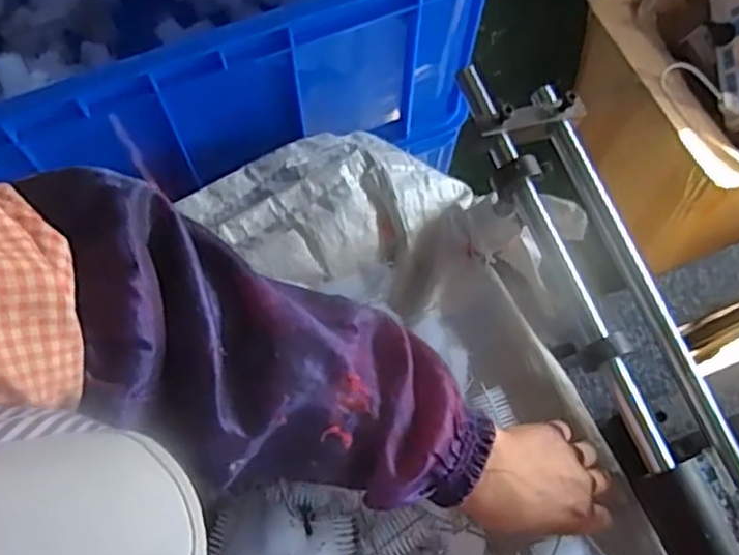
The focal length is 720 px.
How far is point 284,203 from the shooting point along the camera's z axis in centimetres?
61.9

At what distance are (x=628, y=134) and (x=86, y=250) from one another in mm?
1033

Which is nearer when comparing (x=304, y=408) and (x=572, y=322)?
(x=304, y=408)

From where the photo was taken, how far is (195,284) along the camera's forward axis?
12.82 inches

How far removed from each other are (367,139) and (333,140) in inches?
1.37

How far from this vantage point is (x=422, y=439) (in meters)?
0.37

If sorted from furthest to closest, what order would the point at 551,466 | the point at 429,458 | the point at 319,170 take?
the point at 319,170 → the point at 551,466 → the point at 429,458

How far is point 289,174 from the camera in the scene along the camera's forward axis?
63.4cm

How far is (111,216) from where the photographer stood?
0.31 metres

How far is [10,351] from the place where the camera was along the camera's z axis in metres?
0.26

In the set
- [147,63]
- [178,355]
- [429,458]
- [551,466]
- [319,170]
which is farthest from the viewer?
[319,170]

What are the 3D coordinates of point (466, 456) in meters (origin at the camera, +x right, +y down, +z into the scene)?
(0.053, 0.097, 0.385)

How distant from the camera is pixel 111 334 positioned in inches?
11.96

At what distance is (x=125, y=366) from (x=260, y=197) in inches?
13.42

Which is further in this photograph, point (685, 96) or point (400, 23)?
point (685, 96)

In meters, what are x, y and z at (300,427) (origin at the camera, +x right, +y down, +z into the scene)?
(-0.035, 0.075, 0.358)

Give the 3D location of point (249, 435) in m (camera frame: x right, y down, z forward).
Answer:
(-0.056, 0.074, 0.335)

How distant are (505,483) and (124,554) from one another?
248mm

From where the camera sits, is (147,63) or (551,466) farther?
(147,63)

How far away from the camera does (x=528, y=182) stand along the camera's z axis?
50.8 centimetres

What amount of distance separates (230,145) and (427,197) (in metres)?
0.19

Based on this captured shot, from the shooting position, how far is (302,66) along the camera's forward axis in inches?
27.86

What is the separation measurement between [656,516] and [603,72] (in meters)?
0.94
